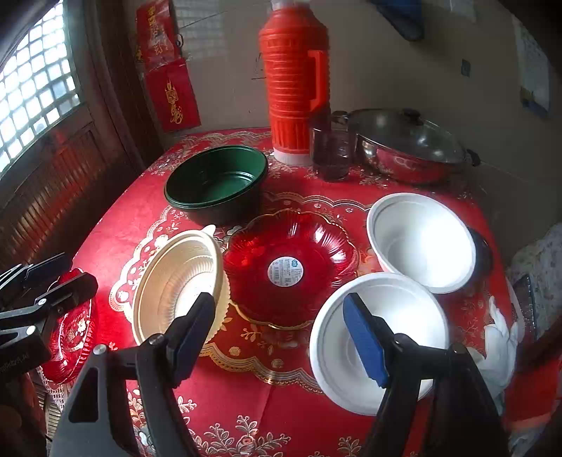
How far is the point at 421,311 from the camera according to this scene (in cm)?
16.4

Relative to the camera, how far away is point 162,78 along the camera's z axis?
48.9 cm

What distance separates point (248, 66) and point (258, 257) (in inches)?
20.45

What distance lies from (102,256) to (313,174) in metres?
0.443

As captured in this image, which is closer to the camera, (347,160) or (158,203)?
(347,160)

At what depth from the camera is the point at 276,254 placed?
0.282 m

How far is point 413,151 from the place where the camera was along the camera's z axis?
0.387m

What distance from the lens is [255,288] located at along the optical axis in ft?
0.832

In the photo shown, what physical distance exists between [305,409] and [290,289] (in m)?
0.137

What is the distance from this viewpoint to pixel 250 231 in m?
0.289

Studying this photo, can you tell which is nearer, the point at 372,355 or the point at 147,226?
the point at 372,355

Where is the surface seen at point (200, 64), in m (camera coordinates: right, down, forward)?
(-0.232, -0.511, 0.454)

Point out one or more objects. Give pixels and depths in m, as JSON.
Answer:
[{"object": "red tablecloth", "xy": [246, 397], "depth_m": 0.171}]

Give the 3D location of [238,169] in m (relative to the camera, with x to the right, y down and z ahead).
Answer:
(-0.078, -0.131, 0.399)

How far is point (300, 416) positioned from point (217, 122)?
73.6 cm

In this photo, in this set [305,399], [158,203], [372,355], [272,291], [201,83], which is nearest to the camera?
[372,355]

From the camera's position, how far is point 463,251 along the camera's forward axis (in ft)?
0.637

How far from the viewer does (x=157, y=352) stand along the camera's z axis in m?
0.063
